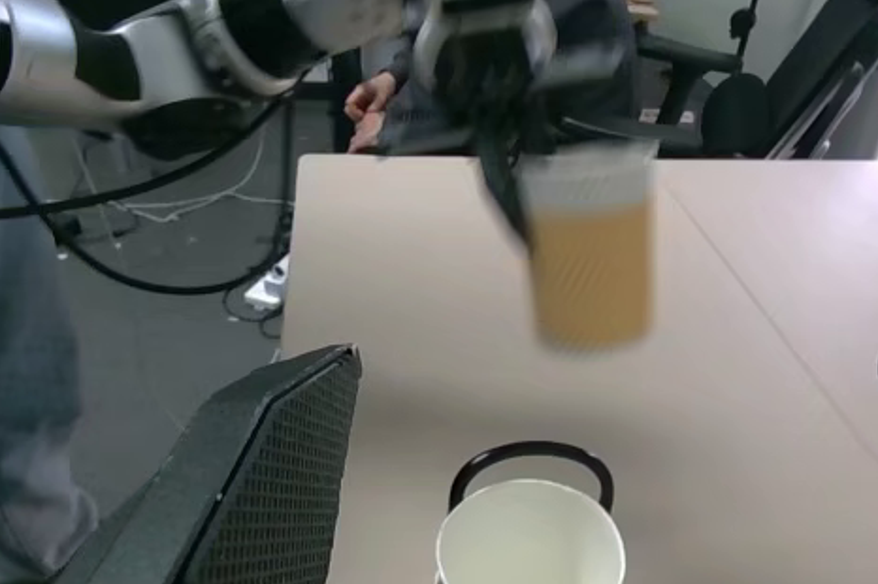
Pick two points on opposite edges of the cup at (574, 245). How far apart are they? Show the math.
Real span ≈ 5.8 cm
Edges: (532, 245), (652, 245)
Apparent span = 652 - 532 = 120 px
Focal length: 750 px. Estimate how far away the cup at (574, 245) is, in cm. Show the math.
Depth = focal length · real span / apparent span = 750 · 5.8 / 120 = 36.2 cm
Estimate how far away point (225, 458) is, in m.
0.07
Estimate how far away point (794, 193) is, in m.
0.84
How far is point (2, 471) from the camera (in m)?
0.97
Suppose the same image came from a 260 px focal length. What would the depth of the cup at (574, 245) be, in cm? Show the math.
Depth = focal length · real span / apparent span = 260 · 5.8 / 120 = 12.6 cm
